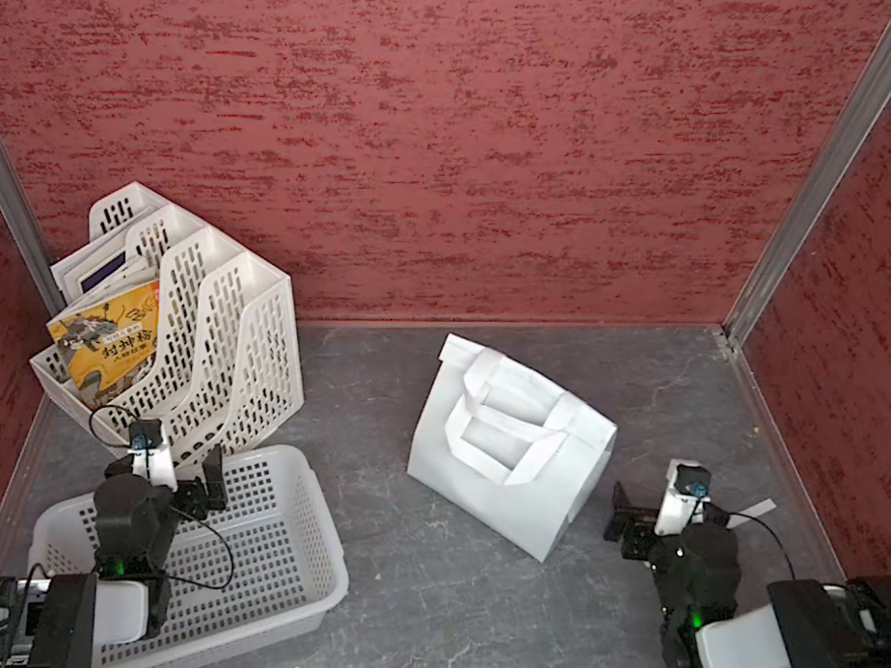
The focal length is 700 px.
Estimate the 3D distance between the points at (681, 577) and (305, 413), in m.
0.59
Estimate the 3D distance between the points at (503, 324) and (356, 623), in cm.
61.8
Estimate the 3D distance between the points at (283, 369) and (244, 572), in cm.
28.7
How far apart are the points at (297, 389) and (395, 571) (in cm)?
31.7
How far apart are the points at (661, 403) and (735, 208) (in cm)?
32.3
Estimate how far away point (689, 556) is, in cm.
72.0
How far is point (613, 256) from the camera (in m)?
1.15
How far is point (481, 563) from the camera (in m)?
0.95
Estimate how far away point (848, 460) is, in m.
1.01
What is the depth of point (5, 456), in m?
1.08
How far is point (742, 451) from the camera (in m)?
1.08
